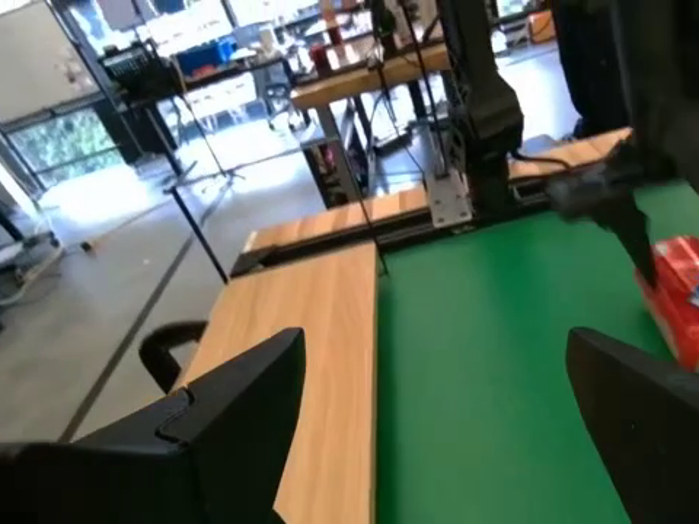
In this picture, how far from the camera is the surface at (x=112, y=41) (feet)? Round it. 11 feet
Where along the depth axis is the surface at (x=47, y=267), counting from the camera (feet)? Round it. 11 feet
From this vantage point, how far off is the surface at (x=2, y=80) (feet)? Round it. 11 feet
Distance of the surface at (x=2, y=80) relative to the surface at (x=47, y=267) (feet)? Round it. 4 feet
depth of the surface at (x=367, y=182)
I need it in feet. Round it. 9 feet
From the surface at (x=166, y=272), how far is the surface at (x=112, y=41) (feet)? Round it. 6 feet
